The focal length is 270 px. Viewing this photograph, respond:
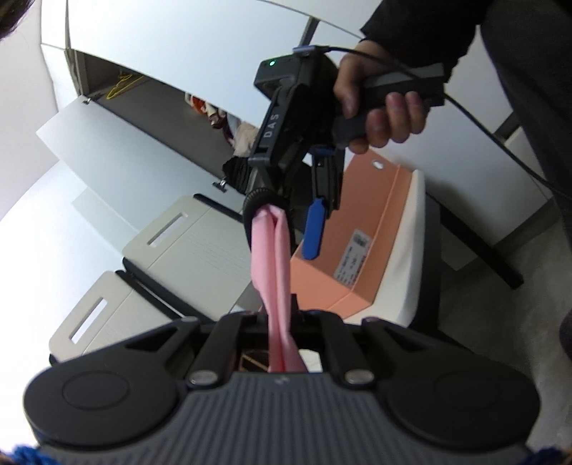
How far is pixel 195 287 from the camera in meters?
0.595

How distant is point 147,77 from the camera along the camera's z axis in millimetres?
1117

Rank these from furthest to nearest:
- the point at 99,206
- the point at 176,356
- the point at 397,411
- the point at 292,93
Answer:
1. the point at 99,206
2. the point at 292,93
3. the point at 176,356
4. the point at 397,411

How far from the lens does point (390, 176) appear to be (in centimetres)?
45.1

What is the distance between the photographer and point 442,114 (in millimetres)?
406

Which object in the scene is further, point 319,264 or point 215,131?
point 215,131

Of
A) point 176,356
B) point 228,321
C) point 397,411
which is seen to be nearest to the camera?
point 397,411

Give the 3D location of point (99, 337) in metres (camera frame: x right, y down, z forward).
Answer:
(-0.436, 0.232, 0.485)

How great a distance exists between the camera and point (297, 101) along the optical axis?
0.585 feet

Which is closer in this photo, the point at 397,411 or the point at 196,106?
the point at 397,411

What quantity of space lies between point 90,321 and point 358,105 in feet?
2.337

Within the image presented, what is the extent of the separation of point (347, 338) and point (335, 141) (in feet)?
0.603

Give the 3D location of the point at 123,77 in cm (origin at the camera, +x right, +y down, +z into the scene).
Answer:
(-89.9, -90.6, 107.9)

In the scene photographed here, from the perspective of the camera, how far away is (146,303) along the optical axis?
0.562 meters

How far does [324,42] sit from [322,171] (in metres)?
0.382

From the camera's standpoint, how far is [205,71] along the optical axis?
1.981 ft

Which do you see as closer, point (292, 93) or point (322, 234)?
point (292, 93)

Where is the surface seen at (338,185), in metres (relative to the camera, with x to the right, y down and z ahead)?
(0.053, -0.053, 0.256)

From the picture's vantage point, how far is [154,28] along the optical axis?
1.763 ft

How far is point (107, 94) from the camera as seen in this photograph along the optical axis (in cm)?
101.9

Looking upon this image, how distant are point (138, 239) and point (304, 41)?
63.5 centimetres

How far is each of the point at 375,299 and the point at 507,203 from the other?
431 millimetres

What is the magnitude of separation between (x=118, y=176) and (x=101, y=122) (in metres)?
0.380
